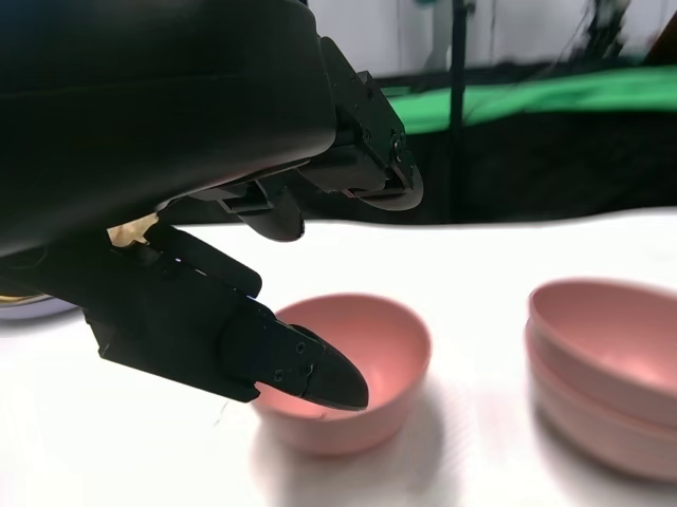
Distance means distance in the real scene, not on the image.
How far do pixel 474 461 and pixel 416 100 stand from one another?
699 millimetres

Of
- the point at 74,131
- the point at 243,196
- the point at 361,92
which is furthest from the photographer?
the point at 243,196

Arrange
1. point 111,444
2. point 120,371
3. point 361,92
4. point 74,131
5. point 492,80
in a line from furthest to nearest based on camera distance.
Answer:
point 492,80 > point 120,371 > point 111,444 > point 361,92 > point 74,131

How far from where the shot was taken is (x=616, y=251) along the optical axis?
0.440m

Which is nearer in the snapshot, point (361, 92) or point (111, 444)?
point (361, 92)

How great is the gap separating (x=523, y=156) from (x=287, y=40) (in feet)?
2.834

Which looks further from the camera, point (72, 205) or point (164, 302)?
point (164, 302)

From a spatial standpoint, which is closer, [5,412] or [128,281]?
[128,281]

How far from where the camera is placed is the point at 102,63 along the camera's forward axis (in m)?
0.057

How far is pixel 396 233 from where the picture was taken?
0.515 meters

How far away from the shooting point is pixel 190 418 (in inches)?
11.11

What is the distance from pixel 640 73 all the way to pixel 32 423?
121.0cm

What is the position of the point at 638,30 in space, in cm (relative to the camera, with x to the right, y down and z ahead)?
(103.1, -78.5, 145.6)

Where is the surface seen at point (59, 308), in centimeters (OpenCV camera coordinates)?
(-29.5, 5.8, 43.0)

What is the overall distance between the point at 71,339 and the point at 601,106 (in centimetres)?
90.0

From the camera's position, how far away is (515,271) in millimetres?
420

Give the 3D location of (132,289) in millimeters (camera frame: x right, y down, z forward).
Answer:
(-45, 8, 89)

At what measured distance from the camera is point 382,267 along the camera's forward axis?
0.440 m

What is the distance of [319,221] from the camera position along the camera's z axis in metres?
0.561

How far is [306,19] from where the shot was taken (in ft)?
0.259

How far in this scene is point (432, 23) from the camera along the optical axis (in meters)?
1.571

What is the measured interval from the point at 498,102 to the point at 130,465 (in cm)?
84.9

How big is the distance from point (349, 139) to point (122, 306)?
66mm
